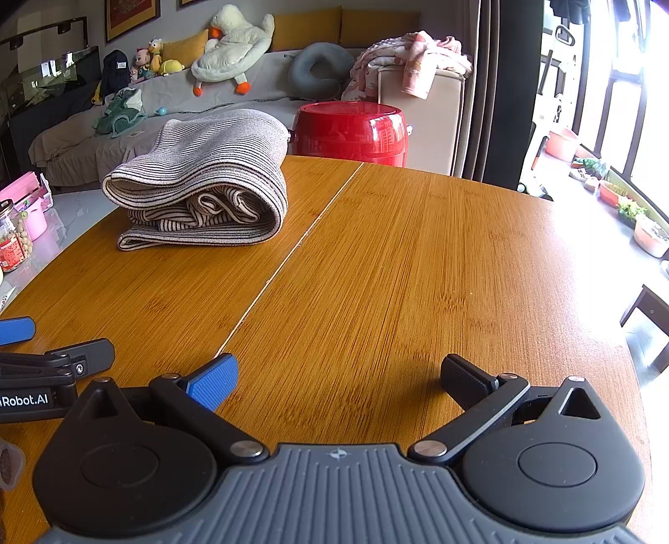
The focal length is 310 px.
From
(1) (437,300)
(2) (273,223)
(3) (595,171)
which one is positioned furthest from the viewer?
(3) (595,171)

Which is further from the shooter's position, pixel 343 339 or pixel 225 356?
pixel 343 339

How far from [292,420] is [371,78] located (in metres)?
0.917

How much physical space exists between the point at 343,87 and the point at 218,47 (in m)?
0.891

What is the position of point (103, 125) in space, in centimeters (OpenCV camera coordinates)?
(-142.6, -96.2, 130.5)

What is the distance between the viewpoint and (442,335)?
17.1 cm

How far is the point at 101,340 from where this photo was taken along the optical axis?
119mm

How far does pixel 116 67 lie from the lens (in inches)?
55.66

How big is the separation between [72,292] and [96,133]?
1.986m

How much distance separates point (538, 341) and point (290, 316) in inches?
6.12

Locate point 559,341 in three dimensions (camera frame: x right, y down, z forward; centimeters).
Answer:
(14.2, 3.7, 16.2)

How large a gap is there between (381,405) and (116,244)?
11.16 inches

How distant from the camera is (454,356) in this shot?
131 mm

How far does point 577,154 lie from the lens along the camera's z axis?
240.0 centimetres

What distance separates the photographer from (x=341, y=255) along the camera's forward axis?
0.751ft

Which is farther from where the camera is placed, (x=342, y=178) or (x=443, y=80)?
(x=443, y=80)

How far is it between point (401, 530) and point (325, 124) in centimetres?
62.0

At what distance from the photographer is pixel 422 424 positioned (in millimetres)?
131

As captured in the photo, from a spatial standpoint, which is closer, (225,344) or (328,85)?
(225,344)

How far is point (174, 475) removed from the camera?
0.045 m

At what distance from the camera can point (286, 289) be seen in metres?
0.201

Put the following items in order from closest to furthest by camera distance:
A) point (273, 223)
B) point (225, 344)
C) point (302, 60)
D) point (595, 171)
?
point (225, 344), point (273, 223), point (302, 60), point (595, 171)

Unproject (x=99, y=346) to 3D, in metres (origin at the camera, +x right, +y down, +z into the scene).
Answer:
(-0.116, 0.031, 0.117)
